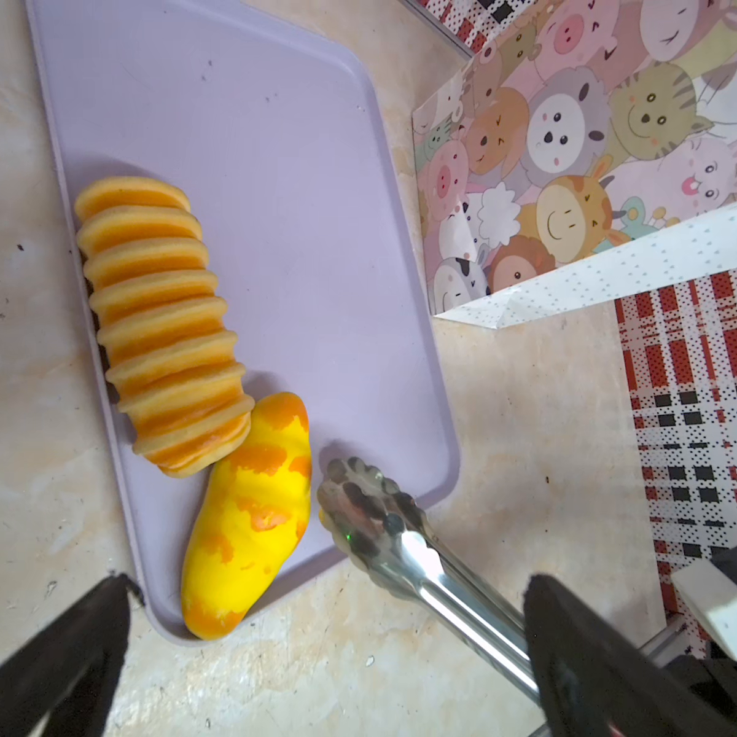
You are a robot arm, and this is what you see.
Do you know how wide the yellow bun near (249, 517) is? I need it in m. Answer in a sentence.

My estimate is 0.058m.

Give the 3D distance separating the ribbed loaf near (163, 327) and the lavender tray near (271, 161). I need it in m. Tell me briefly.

Roughly 0.167m in a straight line.

